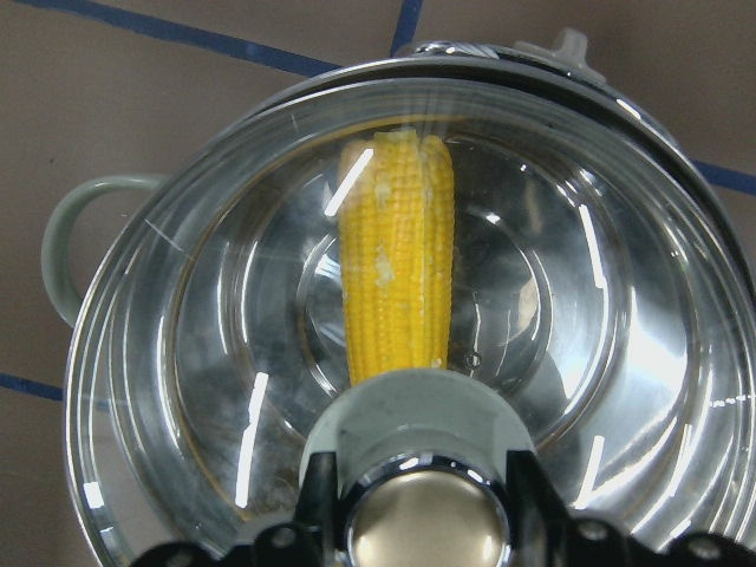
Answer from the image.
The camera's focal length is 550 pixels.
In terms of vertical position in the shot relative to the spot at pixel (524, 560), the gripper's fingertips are further up.
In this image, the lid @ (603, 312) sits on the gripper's right.
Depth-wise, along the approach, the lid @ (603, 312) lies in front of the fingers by 10.4 cm.
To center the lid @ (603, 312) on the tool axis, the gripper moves 9.3 cm right and 3.3 cm up.
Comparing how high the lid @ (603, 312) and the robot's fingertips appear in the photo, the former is higher.
